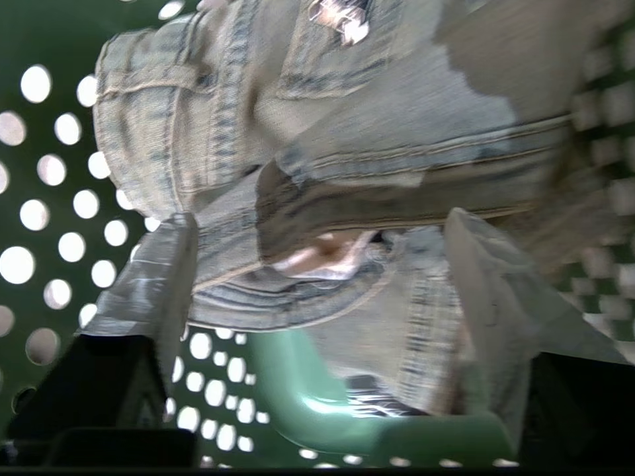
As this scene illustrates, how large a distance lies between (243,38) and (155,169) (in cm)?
7.3

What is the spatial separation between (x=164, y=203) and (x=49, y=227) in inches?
2.16

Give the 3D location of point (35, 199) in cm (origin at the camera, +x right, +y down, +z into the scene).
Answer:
(-13.2, -1.8, 18.9)

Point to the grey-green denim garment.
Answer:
(325, 132)

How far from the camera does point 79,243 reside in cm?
20.7

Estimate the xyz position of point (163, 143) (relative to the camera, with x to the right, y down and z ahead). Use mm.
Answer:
(-72, -44, 195)

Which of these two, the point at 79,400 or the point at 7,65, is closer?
the point at 79,400

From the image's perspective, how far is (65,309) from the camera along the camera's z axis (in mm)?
199

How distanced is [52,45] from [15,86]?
0.085 ft

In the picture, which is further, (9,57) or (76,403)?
(9,57)

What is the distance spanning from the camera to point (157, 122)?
193mm

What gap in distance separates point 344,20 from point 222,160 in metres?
0.083

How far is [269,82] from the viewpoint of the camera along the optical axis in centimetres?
19.4

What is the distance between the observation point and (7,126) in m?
0.177

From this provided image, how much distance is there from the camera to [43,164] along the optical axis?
190mm

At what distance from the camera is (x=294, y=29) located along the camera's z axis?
0.192 m

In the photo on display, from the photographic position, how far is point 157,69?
0.191 metres
